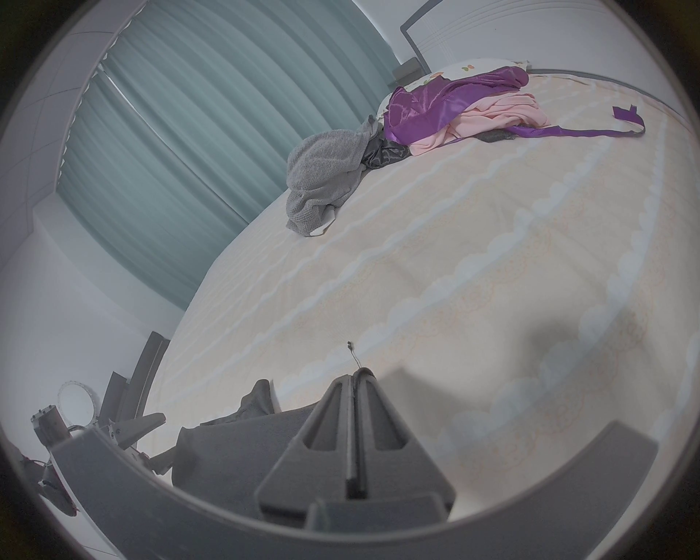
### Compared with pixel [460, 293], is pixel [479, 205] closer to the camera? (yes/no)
no

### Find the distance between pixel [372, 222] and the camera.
about 22.0 centimetres

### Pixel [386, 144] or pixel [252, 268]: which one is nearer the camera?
pixel [386, 144]

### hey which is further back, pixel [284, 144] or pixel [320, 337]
pixel [284, 144]

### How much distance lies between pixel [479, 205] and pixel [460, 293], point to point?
about 8.9 centimetres

